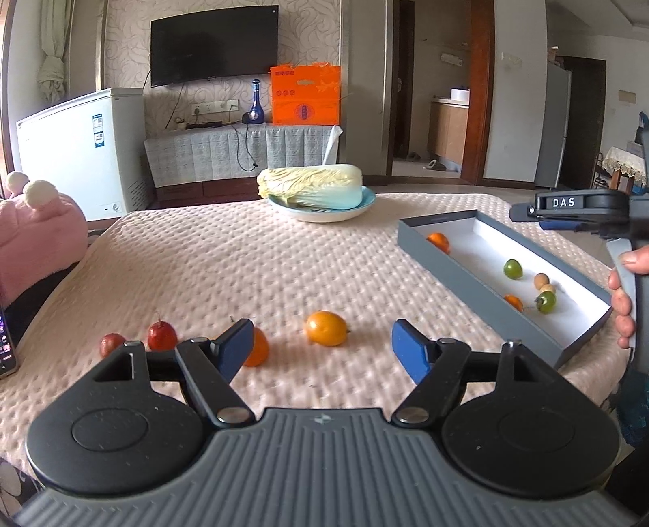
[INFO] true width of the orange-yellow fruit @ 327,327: 4 cm.
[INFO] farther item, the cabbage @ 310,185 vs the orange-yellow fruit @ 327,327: The cabbage.
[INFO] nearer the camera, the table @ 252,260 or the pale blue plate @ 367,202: The table.
